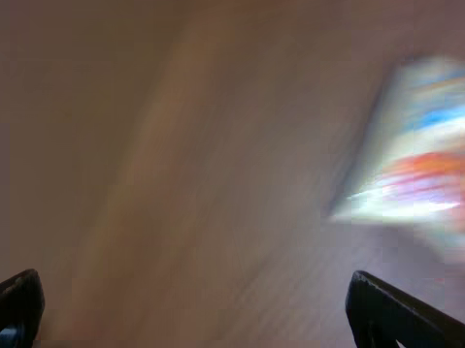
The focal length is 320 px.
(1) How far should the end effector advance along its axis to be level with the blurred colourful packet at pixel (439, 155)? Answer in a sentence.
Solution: The blurred colourful packet at pixel (439, 155) is 14.8 cm ahead.
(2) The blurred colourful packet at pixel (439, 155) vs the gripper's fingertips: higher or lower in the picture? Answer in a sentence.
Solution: In the picture, the blurred colourful packet at pixel (439, 155) appears higher than the gripper's fingertips.
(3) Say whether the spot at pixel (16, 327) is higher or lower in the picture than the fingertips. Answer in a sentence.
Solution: In the picture, the spot at pixel (16, 327) appears lower than the fingertips.
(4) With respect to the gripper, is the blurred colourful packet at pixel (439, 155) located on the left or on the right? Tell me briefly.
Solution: right
